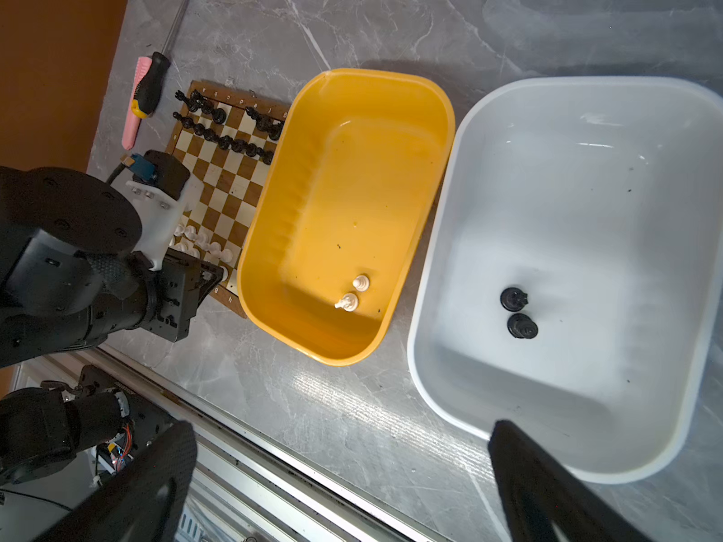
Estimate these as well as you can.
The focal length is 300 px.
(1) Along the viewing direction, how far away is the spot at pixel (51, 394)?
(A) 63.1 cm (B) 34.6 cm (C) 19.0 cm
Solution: B
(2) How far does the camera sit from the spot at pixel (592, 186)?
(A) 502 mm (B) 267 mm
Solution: B
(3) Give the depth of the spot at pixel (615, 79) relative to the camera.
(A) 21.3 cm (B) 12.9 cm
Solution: A
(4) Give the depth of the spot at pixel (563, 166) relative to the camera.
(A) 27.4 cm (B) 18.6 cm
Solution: A
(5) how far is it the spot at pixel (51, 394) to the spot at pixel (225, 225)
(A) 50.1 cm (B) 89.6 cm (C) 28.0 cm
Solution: C
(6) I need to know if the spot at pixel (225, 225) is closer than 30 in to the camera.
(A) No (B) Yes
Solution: B
